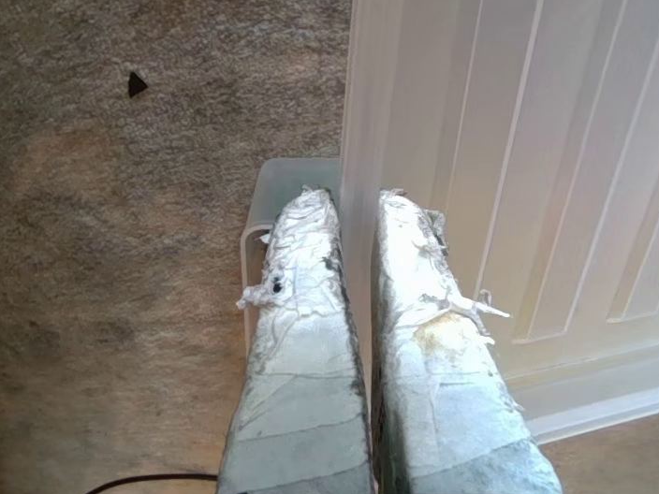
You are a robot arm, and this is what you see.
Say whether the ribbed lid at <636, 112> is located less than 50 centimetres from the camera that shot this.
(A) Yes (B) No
A

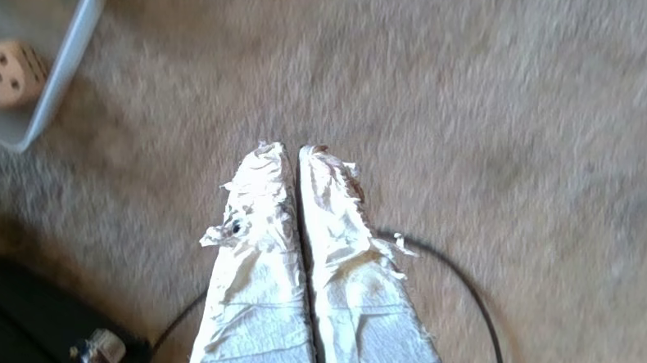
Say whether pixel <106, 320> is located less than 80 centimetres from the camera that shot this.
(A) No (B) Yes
B

